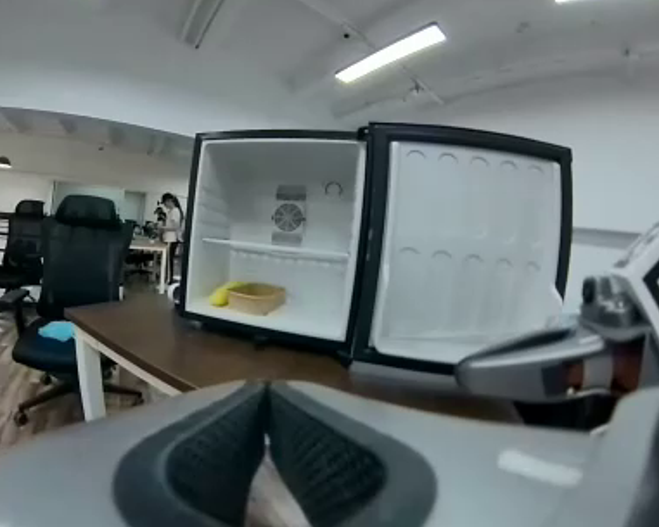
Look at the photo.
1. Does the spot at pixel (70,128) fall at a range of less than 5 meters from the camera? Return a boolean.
True
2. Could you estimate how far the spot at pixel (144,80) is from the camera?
2.13 meters.
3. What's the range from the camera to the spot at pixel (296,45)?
2.73 meters.
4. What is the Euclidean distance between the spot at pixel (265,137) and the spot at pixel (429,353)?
0.55 meters.
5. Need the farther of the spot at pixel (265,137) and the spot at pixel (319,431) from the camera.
The spot at pixel (265,137).
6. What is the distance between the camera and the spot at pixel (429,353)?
0.46 meters.
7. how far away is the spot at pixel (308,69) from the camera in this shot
3.20 meters.
